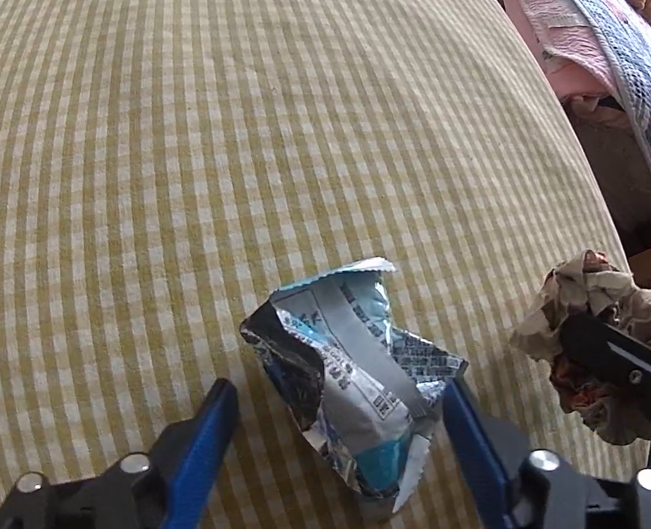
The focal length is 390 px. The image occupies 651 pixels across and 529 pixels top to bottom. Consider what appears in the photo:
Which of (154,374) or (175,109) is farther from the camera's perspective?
(175,109)

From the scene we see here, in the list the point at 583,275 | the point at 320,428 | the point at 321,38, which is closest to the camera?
the point at 320,428

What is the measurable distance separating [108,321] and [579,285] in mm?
175

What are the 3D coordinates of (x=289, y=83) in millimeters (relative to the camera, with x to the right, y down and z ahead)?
(-18, -90, 179)

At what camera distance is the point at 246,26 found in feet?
0.611

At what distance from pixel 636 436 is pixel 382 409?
0.107 meters

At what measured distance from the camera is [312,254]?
5.99 inches

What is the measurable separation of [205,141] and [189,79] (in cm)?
3.9

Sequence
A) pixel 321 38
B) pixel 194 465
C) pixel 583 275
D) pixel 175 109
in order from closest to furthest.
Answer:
pixel 194 465
pixel 583 275
pixel 175 109
pixel 321 38

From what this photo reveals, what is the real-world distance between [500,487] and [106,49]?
0.234m

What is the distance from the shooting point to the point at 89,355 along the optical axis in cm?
11.4

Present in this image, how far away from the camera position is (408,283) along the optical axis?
0.161 meters

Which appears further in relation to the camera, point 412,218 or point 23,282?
point 412,218

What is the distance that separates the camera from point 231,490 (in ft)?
0.375

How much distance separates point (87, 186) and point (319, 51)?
5.46 inches

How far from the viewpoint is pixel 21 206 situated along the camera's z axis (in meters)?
0.121

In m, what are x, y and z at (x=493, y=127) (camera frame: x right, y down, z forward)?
(0.105, -0.088, 0.221)

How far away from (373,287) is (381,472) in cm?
5.9

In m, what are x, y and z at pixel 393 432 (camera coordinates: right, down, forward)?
(0.018, 0.045, 0.097)

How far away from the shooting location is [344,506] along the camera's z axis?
0.122 m

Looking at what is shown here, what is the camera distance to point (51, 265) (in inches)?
4.67

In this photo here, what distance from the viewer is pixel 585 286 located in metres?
0.127

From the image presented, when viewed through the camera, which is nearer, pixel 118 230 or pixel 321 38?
pixel 118 230
